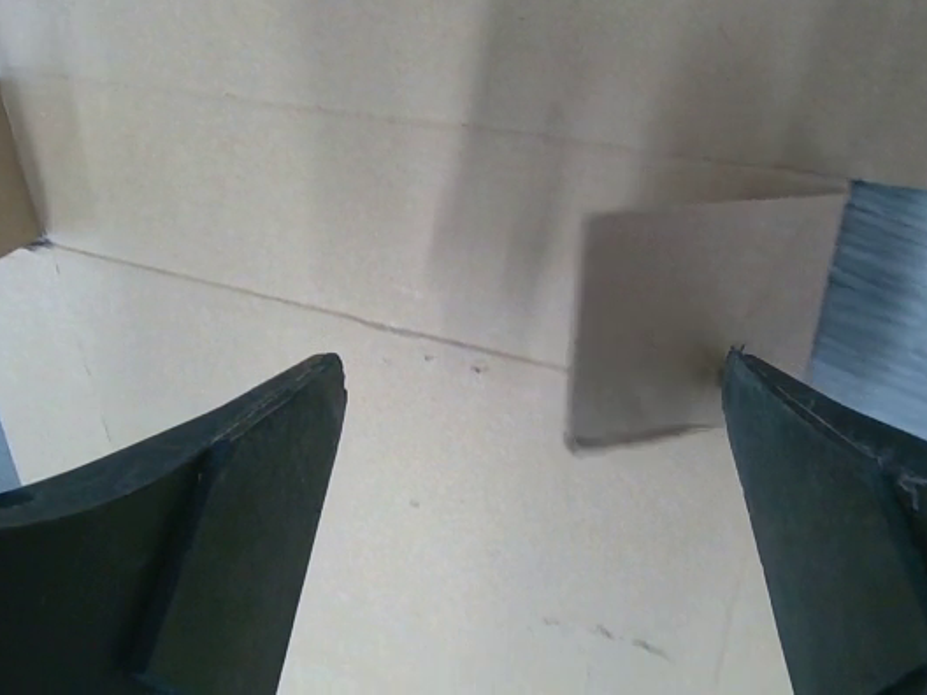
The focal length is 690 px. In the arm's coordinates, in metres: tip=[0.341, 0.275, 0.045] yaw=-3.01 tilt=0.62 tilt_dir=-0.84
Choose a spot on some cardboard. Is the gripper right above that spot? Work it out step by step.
Cardboard: pixel (13, 225)
Going straight down, the gripper lands at: (570, 313)
Offset right in the picture ≈ -0.201 m
Offset up in the picture ≈ 0.003 m
Picture right, in the arm's axes = (cos(yaw), sin(yaw)) = (cos(-3.01), sin(-3.01)) = (-0.991, -0.131)
Picture up, in the arm's axes = (-sin(yaw), cos(yaw)) = (0.131, -0.991)
Move = offset right × picture right + offset up × picture up = -0.201 × (-0.991, -0.131) + 0.003 × (0.131, -0.991) = (0.200, 0.023) m
New position = tip + move = (0.341, 0.275) + (0.200, 0.023) = (0.541, 0.298) m
Length of the move = √(0.200² + 0.023²) = 0.201 m
Lined up (within 0.02 m)? 0.201 ≥ 0.02, so no
